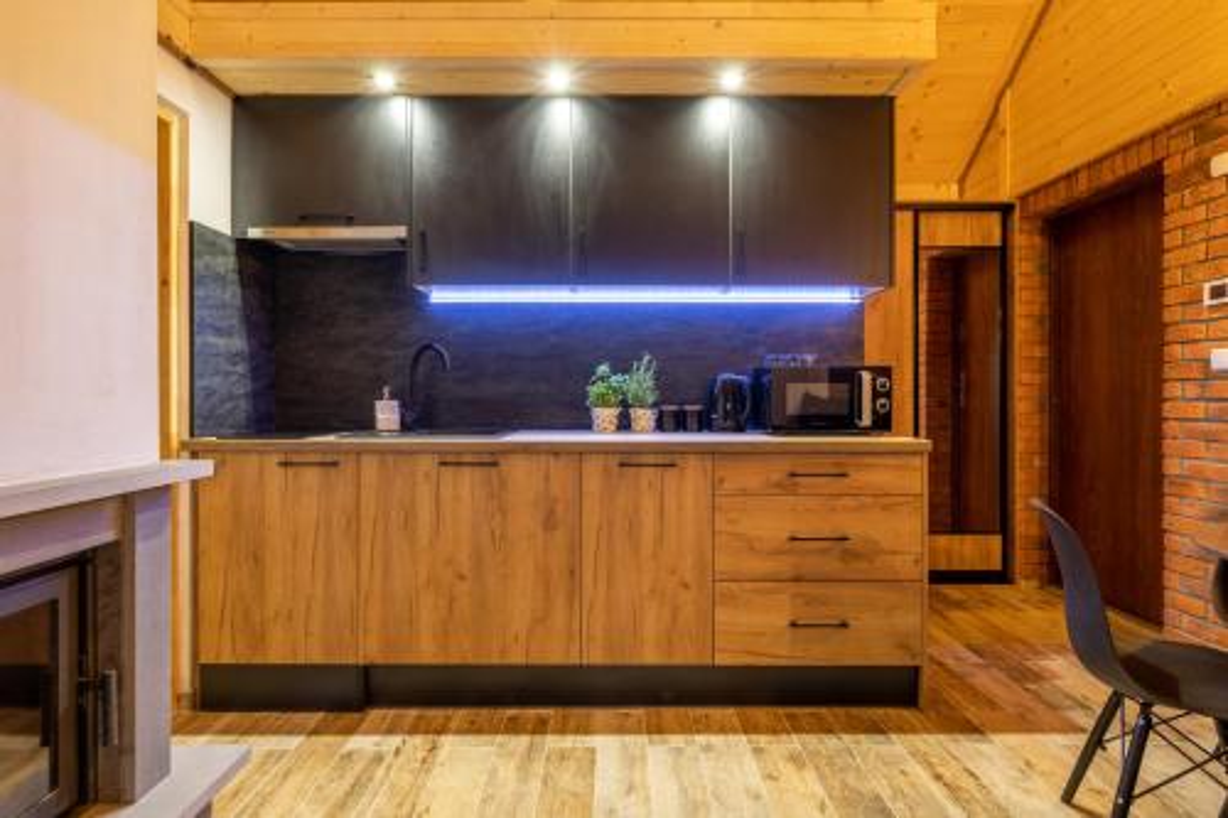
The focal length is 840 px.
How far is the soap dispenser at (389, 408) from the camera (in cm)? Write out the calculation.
Edges: (387, 384), (387, 432)
Physical span ≈ 19.2 cm
Span in the image = 432 - 384 = 48 px
Distance from the camera = focal length × physical span / span in the image = 840 × 19.2 / 48 = 336.0 cm
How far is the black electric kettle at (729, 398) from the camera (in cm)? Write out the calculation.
Edges: (729, 372), (729, 431)
Physical span ≈ 23.6 cm
Span in the image = 431 - 372 = 59 px
Distance from the camera = focal length × physical span / span in the image = 840 × 23.6 / 59 = 336.0 cm
